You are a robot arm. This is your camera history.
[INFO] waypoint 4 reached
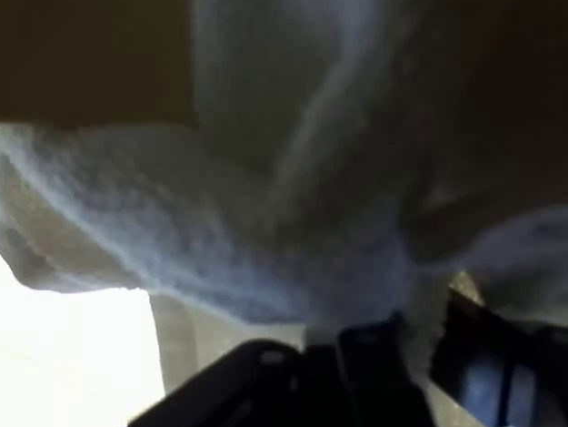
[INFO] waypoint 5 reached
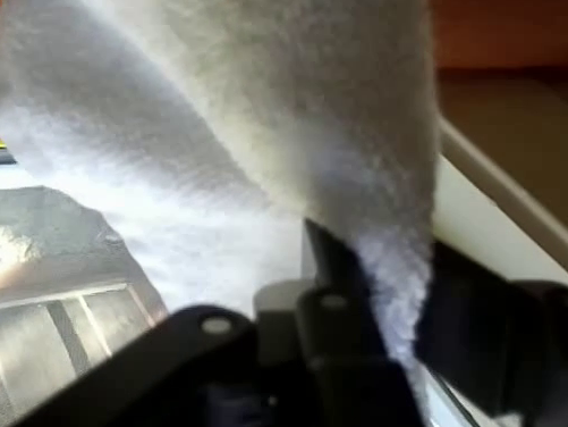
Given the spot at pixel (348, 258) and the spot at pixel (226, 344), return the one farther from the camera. The spot at pixel (348, 258).
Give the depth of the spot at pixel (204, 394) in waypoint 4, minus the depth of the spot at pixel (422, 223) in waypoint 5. -4.0 cm.
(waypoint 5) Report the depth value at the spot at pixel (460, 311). 14.5 cm.
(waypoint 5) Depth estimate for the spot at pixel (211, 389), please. 11.5 cm.
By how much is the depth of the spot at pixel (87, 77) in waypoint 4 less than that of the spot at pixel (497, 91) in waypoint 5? 43.2 cm.
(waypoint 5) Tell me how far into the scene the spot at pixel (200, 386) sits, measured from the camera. 11.4 cm.
